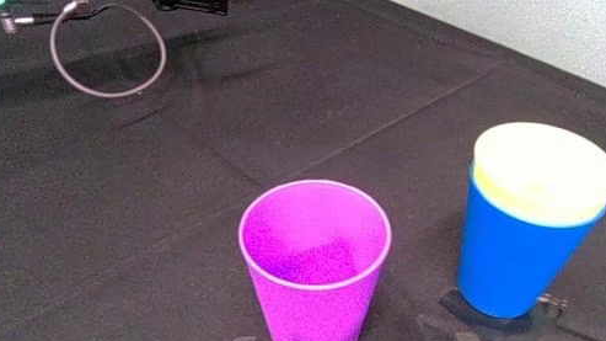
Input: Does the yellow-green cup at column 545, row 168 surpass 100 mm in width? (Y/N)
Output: N
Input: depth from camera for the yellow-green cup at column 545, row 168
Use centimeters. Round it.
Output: about 22 cm
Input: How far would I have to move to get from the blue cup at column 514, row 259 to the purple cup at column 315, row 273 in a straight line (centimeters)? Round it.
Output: about 10 cm
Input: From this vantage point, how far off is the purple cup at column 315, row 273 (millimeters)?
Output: about 266 mm
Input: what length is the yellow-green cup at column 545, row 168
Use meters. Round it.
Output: about 0.10 m
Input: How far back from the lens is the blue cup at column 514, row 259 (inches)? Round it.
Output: about 9 in
